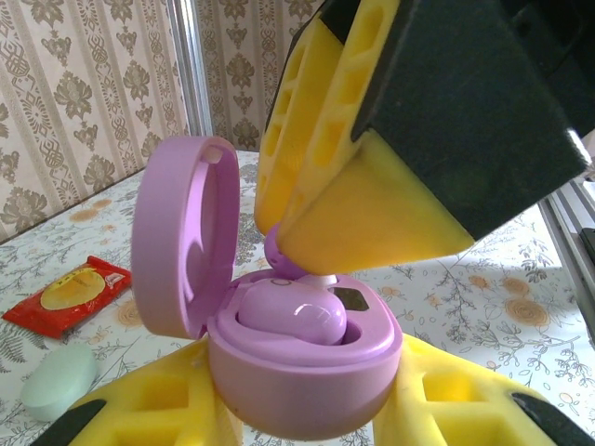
point x=375, y=137 distance to camera:
6.0 cm.
the open purple case located at x=301, y=390 camera distance:
6.7 cm.
range the open purple case located at x=301, y=390 to point x=479, y=208:
4.8 cm.
which farther point x=479, y=208 or point x=265, y=71:
Point x=265, y=71.
point x=328, y=58 z distance from camera:
10.2 cm.
